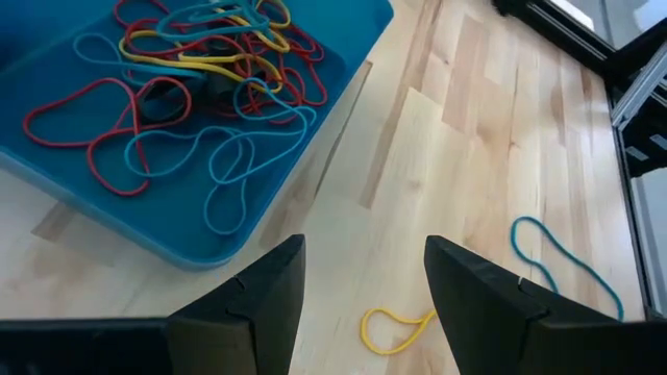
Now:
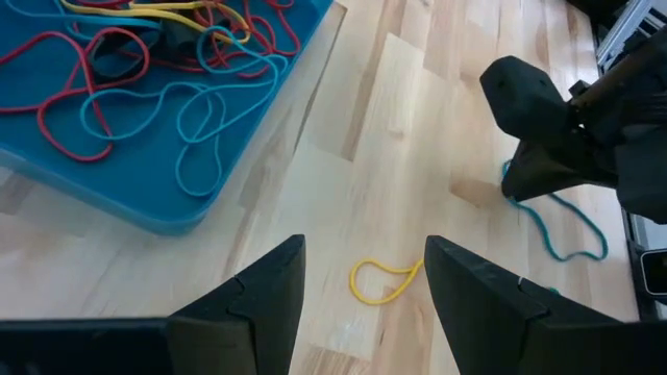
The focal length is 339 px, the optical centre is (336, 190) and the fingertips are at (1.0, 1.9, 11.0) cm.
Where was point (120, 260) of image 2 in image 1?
[145, 292]
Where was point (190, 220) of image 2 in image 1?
[214, 258]
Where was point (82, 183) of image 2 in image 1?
[118, 216]
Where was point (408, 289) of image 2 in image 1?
[417, 340]
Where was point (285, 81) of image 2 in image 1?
[317, 131]
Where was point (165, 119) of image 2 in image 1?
[199, 160]
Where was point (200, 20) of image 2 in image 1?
[239, 71]
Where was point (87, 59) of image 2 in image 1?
[136, 103]
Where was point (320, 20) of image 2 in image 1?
[352, 73]
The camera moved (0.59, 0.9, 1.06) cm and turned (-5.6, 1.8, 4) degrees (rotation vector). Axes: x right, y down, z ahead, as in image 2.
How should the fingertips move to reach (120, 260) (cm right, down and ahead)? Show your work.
Match in image 1: (145, 292)
Lens distortion: small
Without the rotation = (145, 292) rotated by (5.6, -1.8, -4) degrees = (142, 271)
Shift in x = 142 - 120 = 22 px
Pixels from centre = 142 - 336 = -194 px
Depth = (focal length × move right - pixels from centre × move ahead) / shift = (339 × 0.59 - (-194) × 1.06) / 22 = (200.01 - (-205.64)) / 22 = 405.65 / 22 = 18.4 cm
Right of the camera ≈ -11.9 cm
Down from the camera ≈ 3.9 cm
From the fingertips = (right, down, depth) - fingertips = (-11.9, 3.9, 18.4) - (1.0, 1.9, 11.0) = (-12.9, 2.0, 7.4) cm
Between the fingers? no
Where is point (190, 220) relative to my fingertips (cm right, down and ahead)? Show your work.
Match in image 1: (214, 258)
Lens distortion: small
Without the rotation = (214, 258) rotated by (5.6, -1.8, -4) degrees = (208, 233)
Shift in x = 208 - 190 = 18 px
Pixels from centre = 208 - 336 = -128 px
Depth = (focal length × move right - pixels from centre × move ahead) / shift = (339 × 0.59 - (-128) × 1.06) / 18 = (200.01 - (-135.68)) / 18 = 335.69 / 18 = 18.6 cm
Right of the camera = (x - centre x) × depth / focal length = (190 - 336) × 18.6 / 339 = -8.0 cm
Down from the camera = (y - centre y) × depth / focal length = (220 - 190) × 18.6 / 339 = 1.6 cm
From the fingertips = (right, down, depth) - fingertips = (-8.0, 1.6, 18.6) - (1.0, 1.9, 11.0) = (-9.0, -0.3, 7.6) cm
Between the fingers? no
